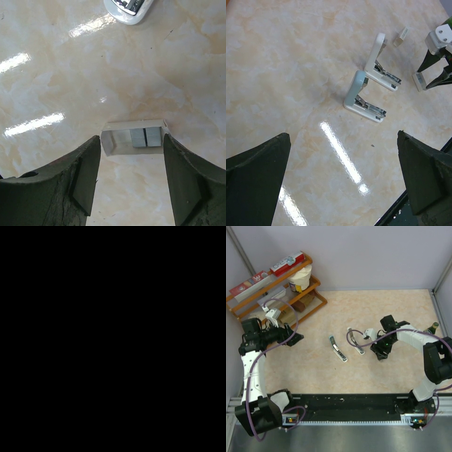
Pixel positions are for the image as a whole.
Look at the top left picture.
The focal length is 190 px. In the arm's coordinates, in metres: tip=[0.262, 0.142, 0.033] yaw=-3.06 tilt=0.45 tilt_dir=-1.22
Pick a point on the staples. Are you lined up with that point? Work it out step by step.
Staples: at (145, 136)
Going straight down, the gripper lands at: (134, 130)
Error right in the image ≈ 0.009 m
Error up in the image ≈ -0.007 m
Image right, in the arm's axes = (cos(yaw), sin(yaw)) = (cos(-3.06), sin(-3.06)) = (-0.997, -0.082)
Image up, in the arm's axes = (-sin(yaw), cos(yaw)) = (0.082, -0.997)
Move = error right × image right + error up × image up = 0.009 × (-0.997, -0.082) + (-0.007) × (0.082, -0.997) = (-0.010, 0.006) m
Target = tip + move = (0.262, 0.142) + (-0.010, 0.006) = (0.252, 0.148) m
Length of the move = √((-0.010)² + 0.006²) = 0.012 m
Lined up (within 0.02 m)? 0.012 < 0.02, so yes
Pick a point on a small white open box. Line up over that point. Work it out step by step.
Small white open box: at (113, 143)
Going straight down, the gripper lands at: (134, 130)
Error right in the image ≈ -0.021 m
Error up in the image ≈ -0.019 m
Image right, in the arm's axes = (cos(yaw), sin(yaw)) = (cos(-3.06), sin(-3.06)) = (-0.997, -0.082)
Image up, in the arm's axes = (-sin(yaw), cos(yaw)) = (0.082, -0.997)
Move = error right × image right + error up × image up = -0.021 × (-0.997, -0.082) + (-0.019) × (0.082, -0.997) = (0.019, 0.021) m
Target = tip + move = (0.262, 0.142) + (0.019, 0.021) = (0.281, 0.163) m
Length of the move = √(0.019² + 0.021²) = 0.028 m
Lined up before the move (within 0.02 m)? 0.028 ≥ 0.02, so no
